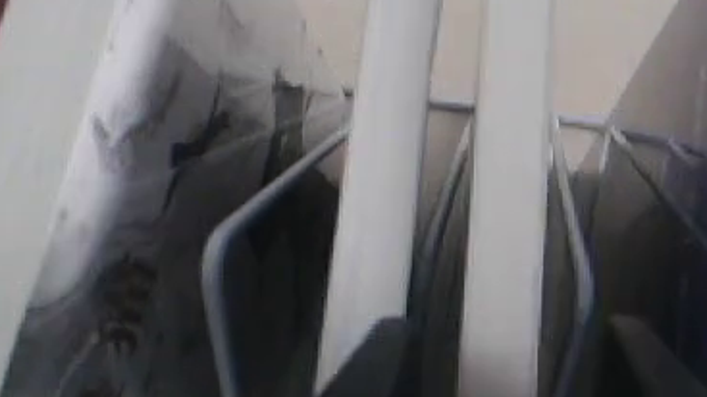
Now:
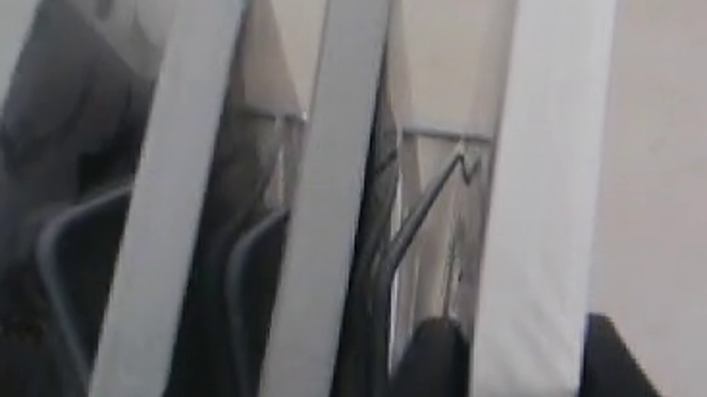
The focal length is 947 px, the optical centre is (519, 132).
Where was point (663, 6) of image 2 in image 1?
out of view
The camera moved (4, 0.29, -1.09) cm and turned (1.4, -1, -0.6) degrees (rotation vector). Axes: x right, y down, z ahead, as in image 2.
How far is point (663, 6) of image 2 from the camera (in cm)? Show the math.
In image 1: out of view, so can't triangulate
Depth by eye: about 40.1 cm
